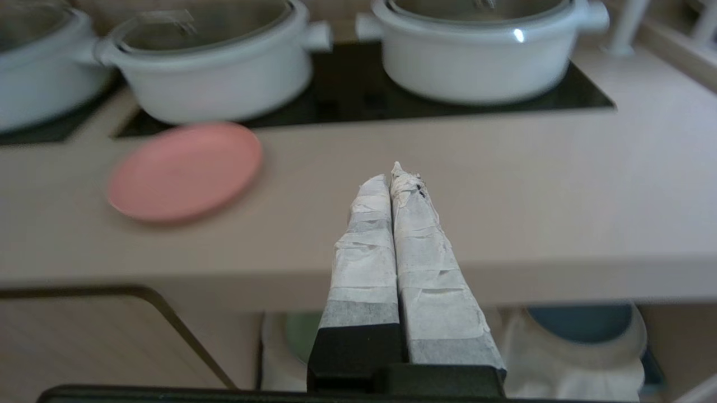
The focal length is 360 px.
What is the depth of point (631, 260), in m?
0.324
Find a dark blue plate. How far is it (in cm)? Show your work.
Position in the image: (579, 321)
Edge pixels: (541, 326), (631, 322)
Size in pixels = sqrt((631 - 541)**2 + (326 - 322)**2) = 90 px
True size ~ 15.9 cm
Depth = focal length * true size / size in pixels = 360 * 15.9 / 90 = 63.6 cm
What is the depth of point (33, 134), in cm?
59.8
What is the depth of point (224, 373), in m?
0.563
